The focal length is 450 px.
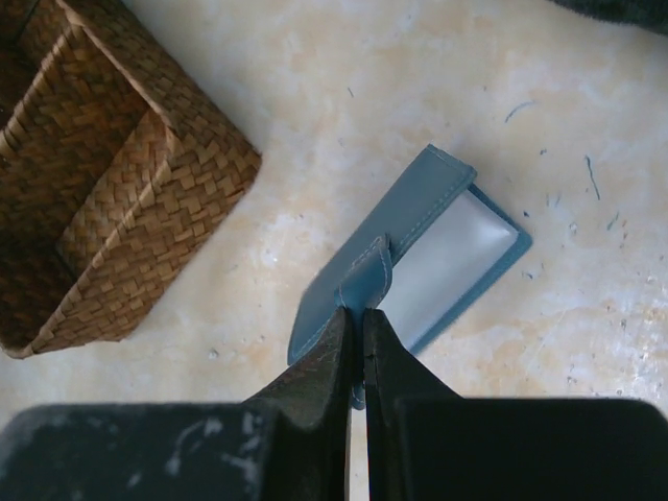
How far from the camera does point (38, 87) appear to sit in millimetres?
286

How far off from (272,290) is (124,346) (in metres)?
0.144

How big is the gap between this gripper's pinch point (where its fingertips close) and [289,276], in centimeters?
16.3

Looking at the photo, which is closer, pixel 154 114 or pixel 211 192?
pixel 211 192

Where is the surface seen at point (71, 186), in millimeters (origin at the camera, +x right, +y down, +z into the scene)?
(-198, -49, 361)

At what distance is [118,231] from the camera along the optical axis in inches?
10.31

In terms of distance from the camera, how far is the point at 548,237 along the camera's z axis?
23.9 centimetres

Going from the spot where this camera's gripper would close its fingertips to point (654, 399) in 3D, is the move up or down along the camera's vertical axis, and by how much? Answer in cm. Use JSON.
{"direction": "down", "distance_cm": 5.6}

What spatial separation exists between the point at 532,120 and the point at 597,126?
3.3 centimetres

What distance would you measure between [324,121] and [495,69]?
0.109 meters

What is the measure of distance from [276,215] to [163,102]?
95mm

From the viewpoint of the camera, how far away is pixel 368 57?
281 mm

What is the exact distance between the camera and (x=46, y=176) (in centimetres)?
33.9

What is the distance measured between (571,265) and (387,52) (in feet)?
0.547

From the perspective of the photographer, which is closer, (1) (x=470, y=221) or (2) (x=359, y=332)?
(2) (x=359, y=332)

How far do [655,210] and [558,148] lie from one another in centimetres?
5.9

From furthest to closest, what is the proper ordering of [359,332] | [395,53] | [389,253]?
[395,53]
[389,253]
[359,332]

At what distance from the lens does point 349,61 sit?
0.286m

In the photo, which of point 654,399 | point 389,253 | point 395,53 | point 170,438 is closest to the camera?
point 170,438

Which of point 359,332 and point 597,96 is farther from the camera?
point 597,96

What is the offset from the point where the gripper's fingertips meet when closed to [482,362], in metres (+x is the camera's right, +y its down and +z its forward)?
(0.076, 0.044, 0.106)

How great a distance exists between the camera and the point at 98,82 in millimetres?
310

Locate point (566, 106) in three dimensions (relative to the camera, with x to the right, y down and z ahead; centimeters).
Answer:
(12.6, -7.8, 23.4)

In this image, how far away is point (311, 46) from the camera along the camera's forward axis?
29.7 centimetres

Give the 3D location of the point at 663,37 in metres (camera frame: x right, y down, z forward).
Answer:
(0.168, -0.109, 0.214)

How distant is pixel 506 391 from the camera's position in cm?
24.9

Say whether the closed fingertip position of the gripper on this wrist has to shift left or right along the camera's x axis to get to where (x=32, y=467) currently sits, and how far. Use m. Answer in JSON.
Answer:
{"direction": "left", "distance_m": 0.031}
